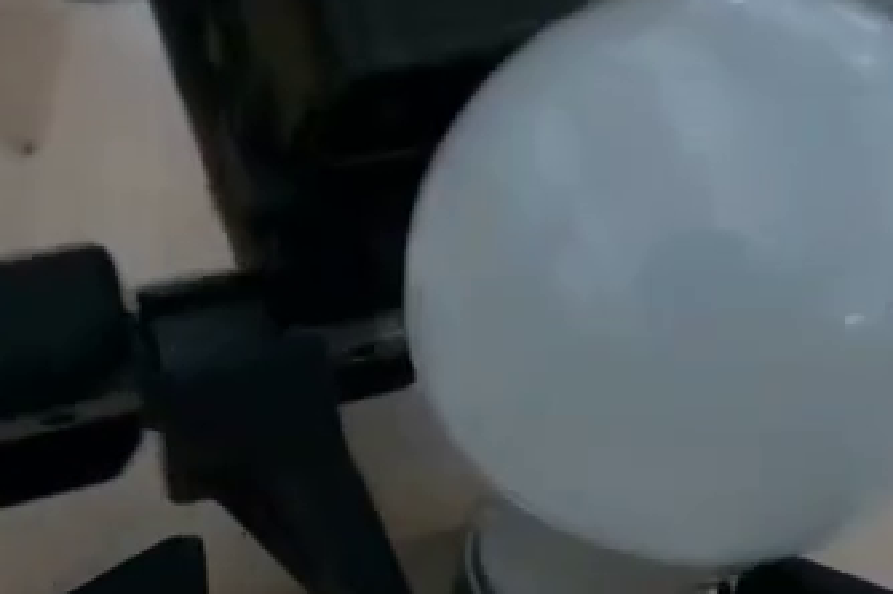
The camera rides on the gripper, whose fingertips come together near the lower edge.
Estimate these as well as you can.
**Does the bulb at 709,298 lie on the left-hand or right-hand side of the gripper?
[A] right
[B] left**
A

